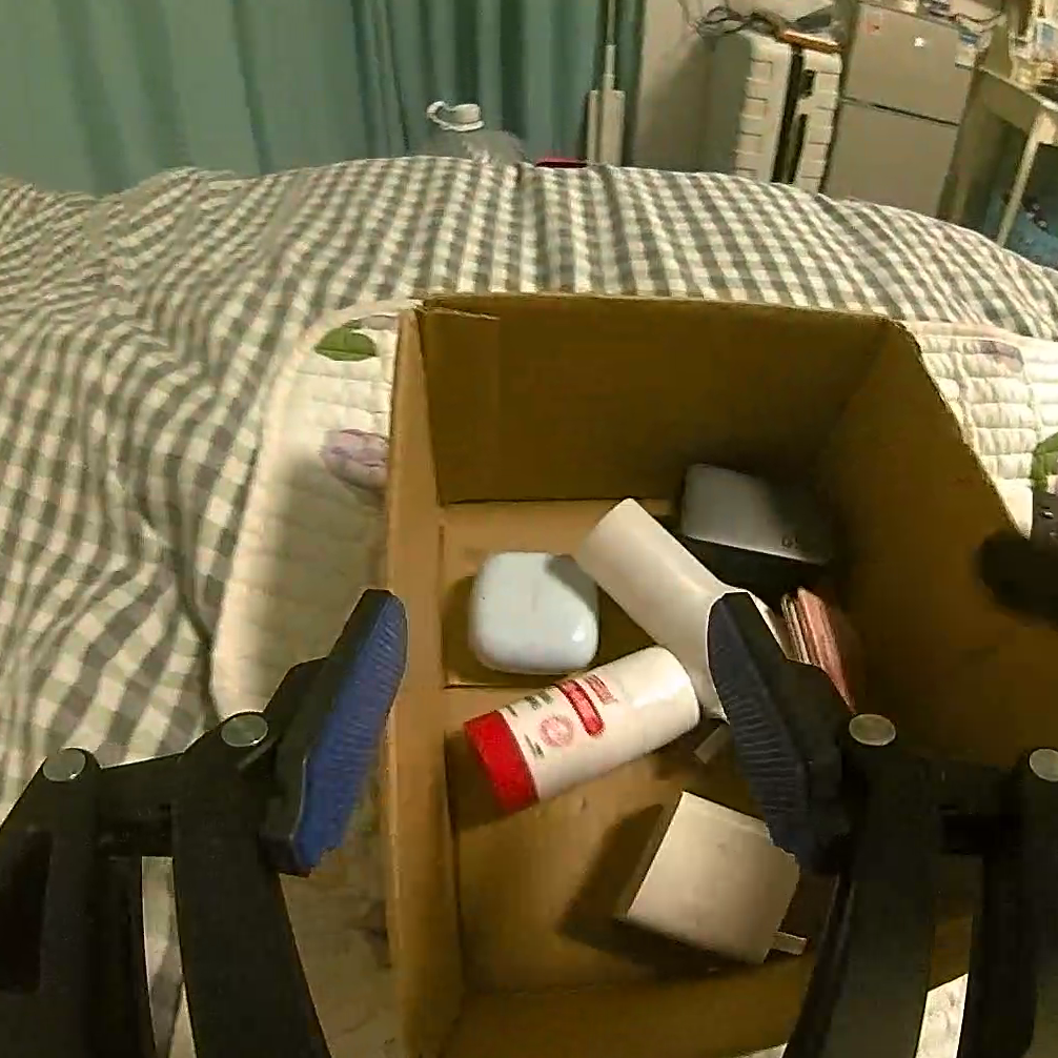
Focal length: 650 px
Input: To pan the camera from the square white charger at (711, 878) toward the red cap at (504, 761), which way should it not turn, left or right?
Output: Right
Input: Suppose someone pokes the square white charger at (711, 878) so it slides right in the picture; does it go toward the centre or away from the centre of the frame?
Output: Away from the centre
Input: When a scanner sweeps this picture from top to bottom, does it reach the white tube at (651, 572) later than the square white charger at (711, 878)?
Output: No
